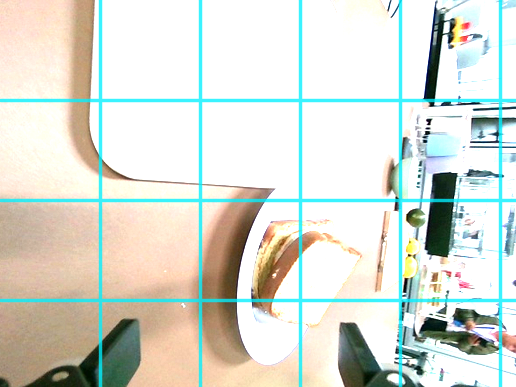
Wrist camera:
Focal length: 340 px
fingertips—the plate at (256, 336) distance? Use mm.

Around 209 mm.

